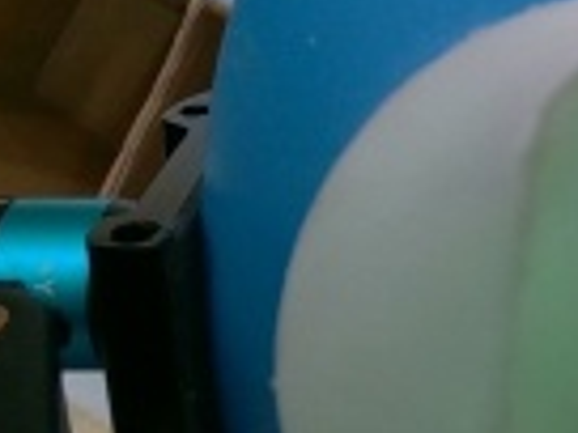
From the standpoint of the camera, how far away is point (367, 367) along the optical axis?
0.066m

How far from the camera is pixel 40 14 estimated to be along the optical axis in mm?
413

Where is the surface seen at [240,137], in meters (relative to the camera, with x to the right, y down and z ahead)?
(-0.004, -0.007, 0.085)

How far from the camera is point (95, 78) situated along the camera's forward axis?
1.456 ft

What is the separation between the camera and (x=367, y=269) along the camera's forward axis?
2.58 inches

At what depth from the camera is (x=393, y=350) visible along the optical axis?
0.064 m

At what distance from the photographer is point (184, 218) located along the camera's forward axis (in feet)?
0.296

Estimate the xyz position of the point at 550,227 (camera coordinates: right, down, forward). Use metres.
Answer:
(0.016, 0.001, 0.057)

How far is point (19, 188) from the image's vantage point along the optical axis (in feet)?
1.113

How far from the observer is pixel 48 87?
0.449 metres

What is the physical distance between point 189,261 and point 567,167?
42mm

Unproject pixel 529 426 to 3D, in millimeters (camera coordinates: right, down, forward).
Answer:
(15, 13, 58)

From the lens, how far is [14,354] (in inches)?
3.03
